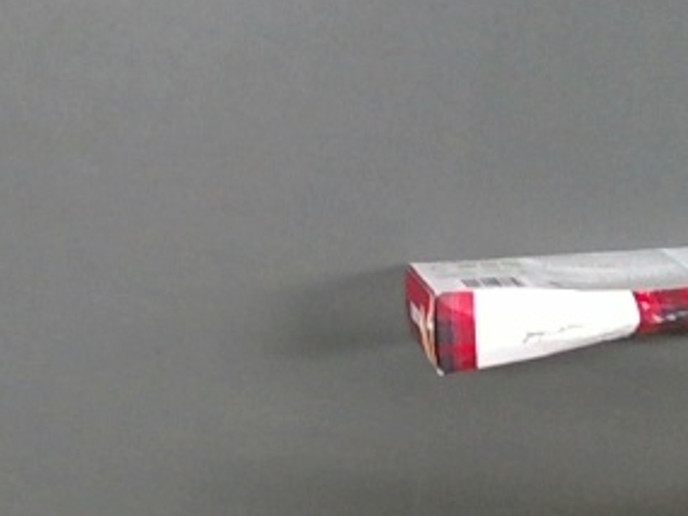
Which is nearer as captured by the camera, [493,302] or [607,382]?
[493,302]

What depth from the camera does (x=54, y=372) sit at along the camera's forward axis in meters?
0.546

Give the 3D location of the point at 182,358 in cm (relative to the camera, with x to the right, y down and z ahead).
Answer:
(-9.6, 6.0, 54.9)

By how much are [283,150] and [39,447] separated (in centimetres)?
23.3

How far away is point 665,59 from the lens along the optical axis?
53.7 cm

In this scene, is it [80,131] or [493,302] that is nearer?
[493,302]

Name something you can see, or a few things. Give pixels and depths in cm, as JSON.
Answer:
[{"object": "red cookie box", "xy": [652, 305], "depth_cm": 44.6}]

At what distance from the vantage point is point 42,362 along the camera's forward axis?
0.544 metres

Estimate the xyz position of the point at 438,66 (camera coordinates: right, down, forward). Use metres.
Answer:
(0.049, -0.101, 0.530)

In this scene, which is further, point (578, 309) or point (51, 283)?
point (51, 283)

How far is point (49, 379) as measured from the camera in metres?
0.546

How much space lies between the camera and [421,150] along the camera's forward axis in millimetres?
537

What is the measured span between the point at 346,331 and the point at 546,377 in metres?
0.121

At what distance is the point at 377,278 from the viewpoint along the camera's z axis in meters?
0.548

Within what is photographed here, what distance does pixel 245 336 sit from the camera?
54.9cm

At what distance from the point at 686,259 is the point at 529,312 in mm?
121

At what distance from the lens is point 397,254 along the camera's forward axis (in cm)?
54.6

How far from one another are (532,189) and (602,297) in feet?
0.371
